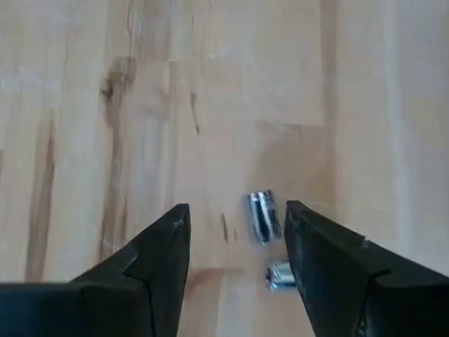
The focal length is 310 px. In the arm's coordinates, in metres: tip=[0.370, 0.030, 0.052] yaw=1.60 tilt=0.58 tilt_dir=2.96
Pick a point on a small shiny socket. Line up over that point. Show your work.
Small shiny socket: pixel (259, 199)
Spot straight below the gripper: (210, 224)
Gap right in the image ≈ 0.027 m
Gap up in the image ≈ 0.014 m
Image right, in the arm's axes = (cos(yaw), sin(yaw)) = (cos(1.60), sin(1.60)) = (-0.029, 1.000)
Image up, in the arm's axes = (-sin(yaw), cos(yaw)) = (-1.000, -0.029)
Move = gap right × image right + gap up × image up = 0.027 × (-0.029, 1.000) + 0.014 × (-1.000, -0.029) = (-0.015, 0.027) m
Target = tip + move = (0.370, 0.030) + (-0.015, 0.027) = (0.355, 0.057) m
Distance to move = √((-0.015)² + 0.027²) = 0.031 m
Lined up already (within 0.02 m)? 0.031 ≥ 0.02, so no
